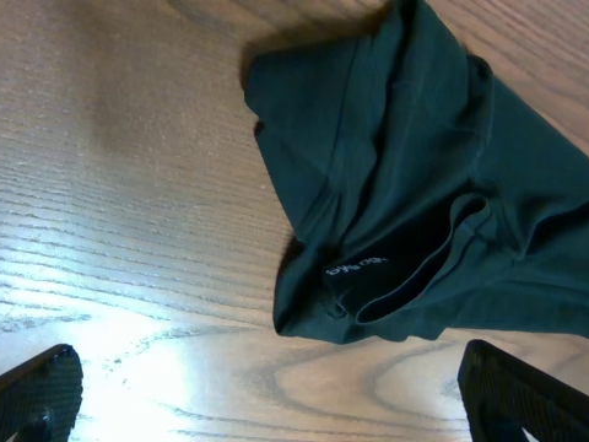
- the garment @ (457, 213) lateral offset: right 15.0 centimeters
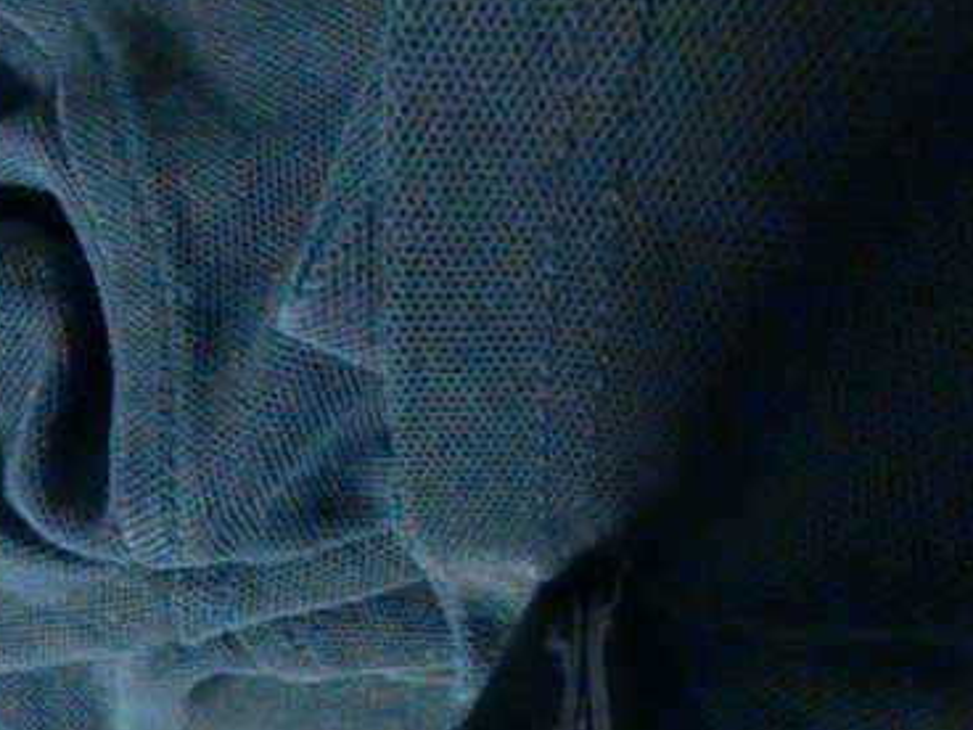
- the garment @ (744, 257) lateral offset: right 1.5 centimeters
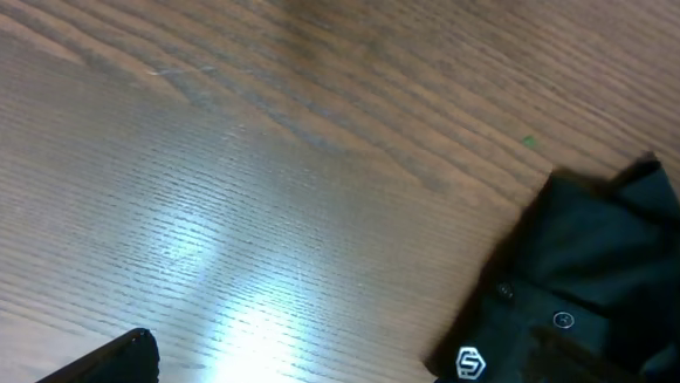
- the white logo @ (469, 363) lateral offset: right 10.1 centimeters
